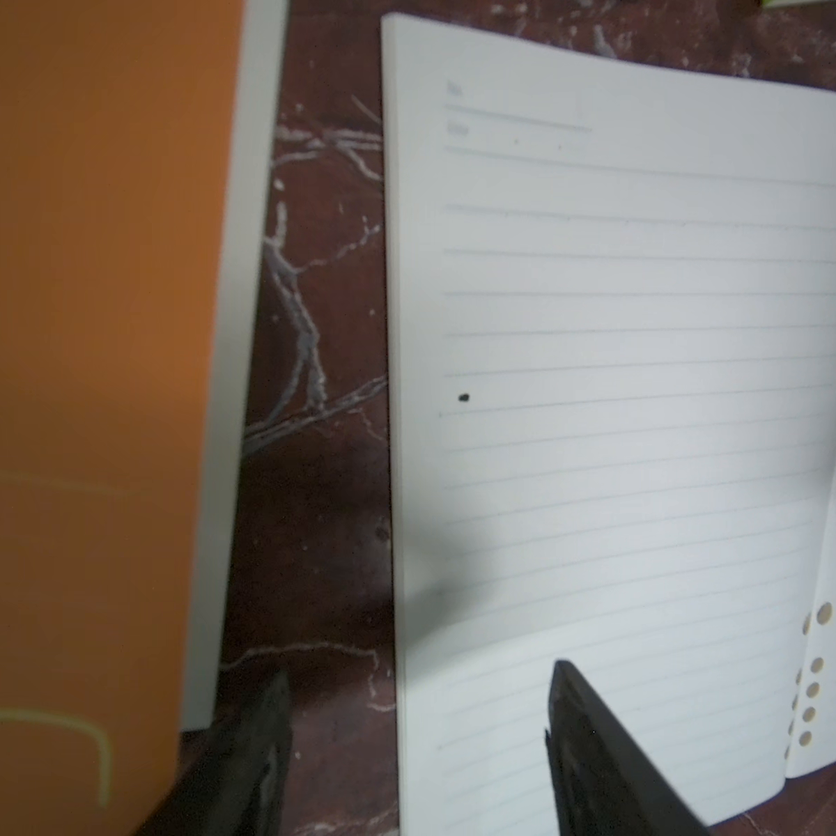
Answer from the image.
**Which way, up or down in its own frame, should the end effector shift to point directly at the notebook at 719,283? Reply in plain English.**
In the tool frame, the vertical direction toward the notebook at 719,283 is up.

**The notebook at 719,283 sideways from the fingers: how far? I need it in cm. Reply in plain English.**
The arm's lateral step to align the jaws with the notebook at 719,283 is 8.1 centimetres to the right.

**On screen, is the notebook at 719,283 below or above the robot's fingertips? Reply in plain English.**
The notebook at 719,283 appears above the robot's fingertips in the picture.

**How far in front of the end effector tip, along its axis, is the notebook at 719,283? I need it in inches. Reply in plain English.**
For the fingertips to be even with the notebook at 719,283, the arm must advance 2.5 inches.

